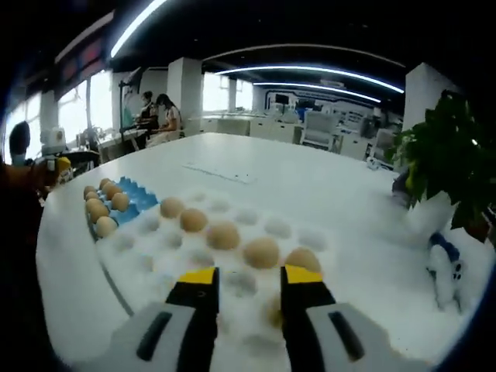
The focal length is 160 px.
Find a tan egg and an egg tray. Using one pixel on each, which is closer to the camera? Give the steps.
Tan egg: at (260, 253), depth ≈ 16.0 cm
Egg tray: at (142, 201), depth ≈ 27.1 cm
Depths: 16.0 < 27.1
Closer to the camera: tan egg
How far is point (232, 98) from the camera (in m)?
5.87
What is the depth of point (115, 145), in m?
1.54
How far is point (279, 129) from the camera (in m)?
2.40
